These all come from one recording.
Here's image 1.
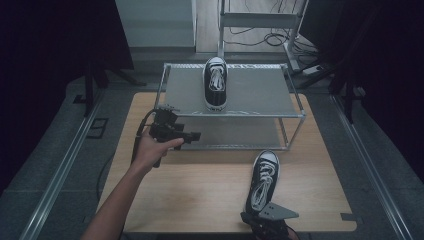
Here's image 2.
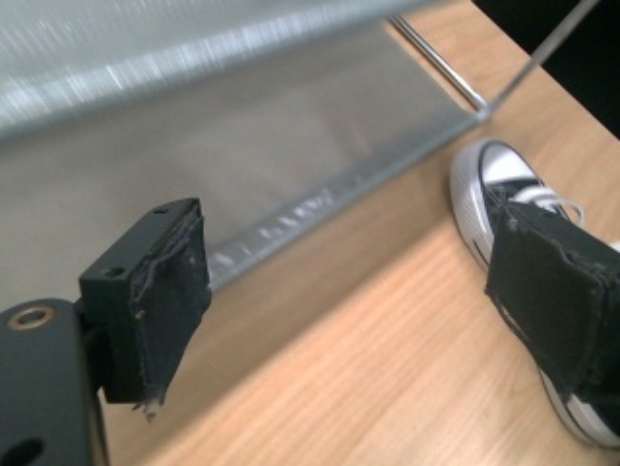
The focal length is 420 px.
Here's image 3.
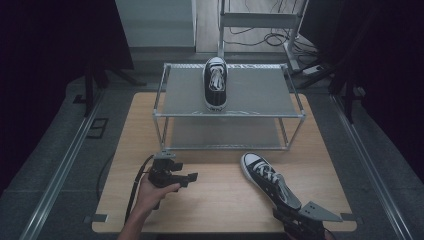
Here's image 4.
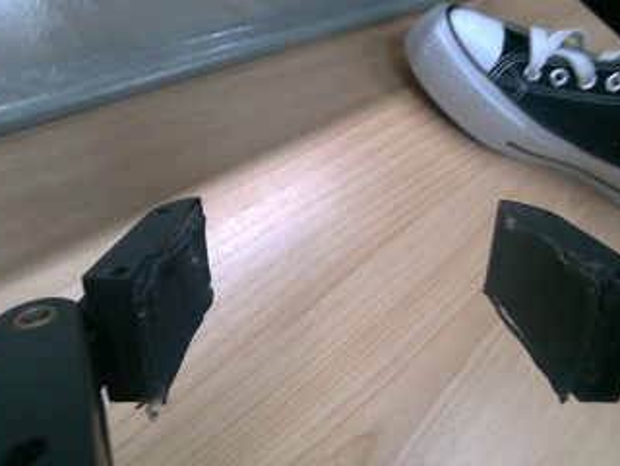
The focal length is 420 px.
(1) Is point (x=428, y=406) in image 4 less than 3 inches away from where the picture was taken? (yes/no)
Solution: no
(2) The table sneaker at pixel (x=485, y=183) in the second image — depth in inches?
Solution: 13.2
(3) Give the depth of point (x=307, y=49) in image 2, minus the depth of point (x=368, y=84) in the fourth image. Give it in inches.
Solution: 5.6
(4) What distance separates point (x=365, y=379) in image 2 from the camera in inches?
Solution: 10.9
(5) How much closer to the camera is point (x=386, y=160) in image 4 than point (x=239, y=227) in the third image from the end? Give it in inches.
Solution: 2.4
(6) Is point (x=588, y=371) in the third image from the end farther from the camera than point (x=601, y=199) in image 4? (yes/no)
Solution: no
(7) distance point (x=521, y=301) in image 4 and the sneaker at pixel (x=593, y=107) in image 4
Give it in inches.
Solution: 8.5
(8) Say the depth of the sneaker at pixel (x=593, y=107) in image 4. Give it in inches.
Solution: 9.7
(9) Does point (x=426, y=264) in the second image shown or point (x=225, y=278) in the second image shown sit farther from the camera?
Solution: point (x=426, y=264) in the second image shown
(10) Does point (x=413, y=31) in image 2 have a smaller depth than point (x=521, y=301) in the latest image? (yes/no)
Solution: no
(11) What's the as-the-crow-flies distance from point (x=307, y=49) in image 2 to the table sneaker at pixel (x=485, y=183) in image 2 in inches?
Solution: 8.4
